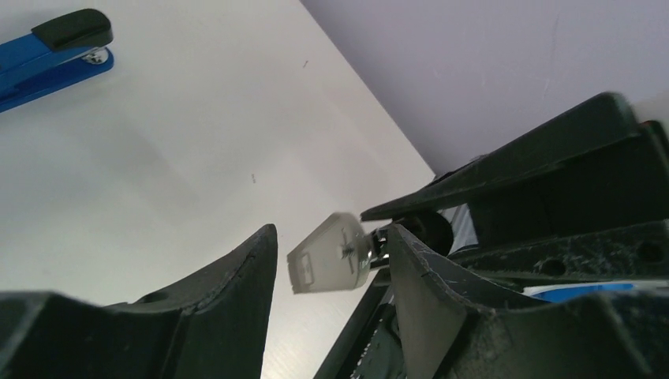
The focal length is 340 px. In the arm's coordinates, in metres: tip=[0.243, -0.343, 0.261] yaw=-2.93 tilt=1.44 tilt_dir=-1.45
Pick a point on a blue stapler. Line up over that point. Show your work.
Blue stapler: at (59, 55)
Going straight down, the gripper lands at: (179, 316)
Error right in the image ≈ -0.162 m
Error up in the image ≈ 0.203 m
Image right, in the arm's axes = (cos(yaw), sin(yaw)) = (cos(-2.93), sin(-2.93)) = (-0.978, -0.210)
Image up, in the arm's axes = (-sin(yaw), cos(yaw)) = (0.210, -0.978)
Move = error right × image right + error up × image up = -0.162 × (-0.978, -0.210) + 0.203 × (0.210, -0.978) = (0.201, -0.165) m
Goal = tip + move = (0.243, -0.343) + (0.201, -0.165) = (0.444, -0.508) m
Length of the move = √(0.201² + (-0.165)²) = 0.260 m
Lined up to begin with (within 0.02 m)? 0.260 ≥ 0.02, so no
